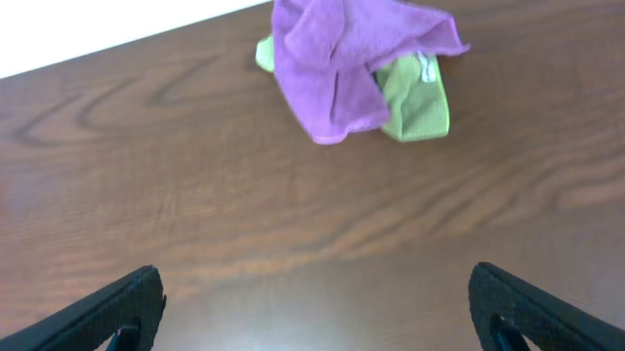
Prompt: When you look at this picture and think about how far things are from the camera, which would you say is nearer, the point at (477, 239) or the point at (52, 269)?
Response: It's the point at (477, 239).

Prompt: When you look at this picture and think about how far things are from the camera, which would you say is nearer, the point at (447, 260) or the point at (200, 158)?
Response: It's the point at (447, 260).

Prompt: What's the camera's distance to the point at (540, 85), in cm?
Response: Maybe 34.4 cm.

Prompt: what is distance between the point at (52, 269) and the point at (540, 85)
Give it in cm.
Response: I get 59.7 cm.

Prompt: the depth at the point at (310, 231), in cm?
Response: The point at (310, 231) sits about 34.0 cm away.

